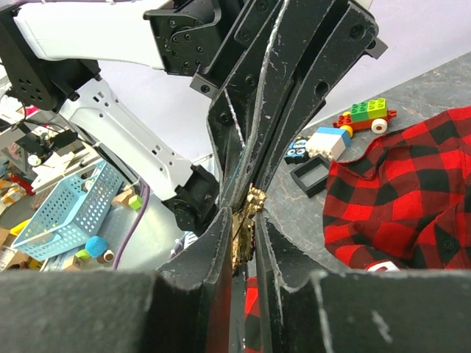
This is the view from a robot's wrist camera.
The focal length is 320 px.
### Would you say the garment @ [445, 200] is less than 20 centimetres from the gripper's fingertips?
no

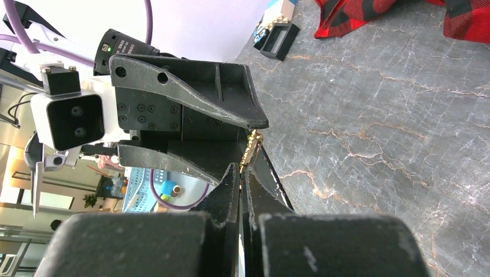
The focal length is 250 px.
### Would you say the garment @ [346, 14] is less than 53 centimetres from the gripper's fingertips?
yes

